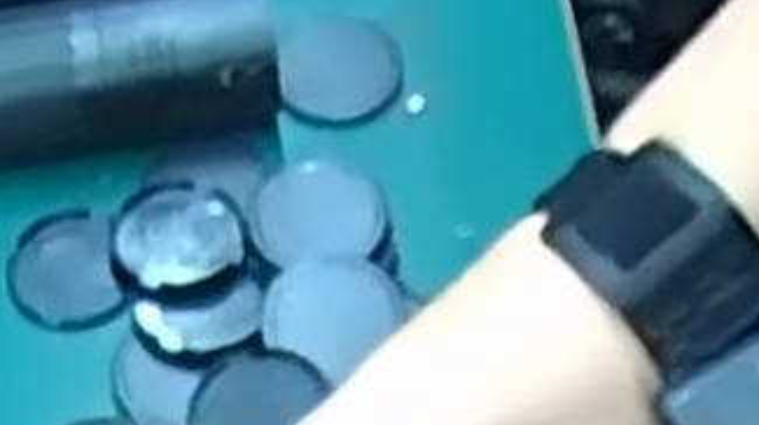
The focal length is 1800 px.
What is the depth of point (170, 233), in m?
0.66
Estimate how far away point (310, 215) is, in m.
0.66
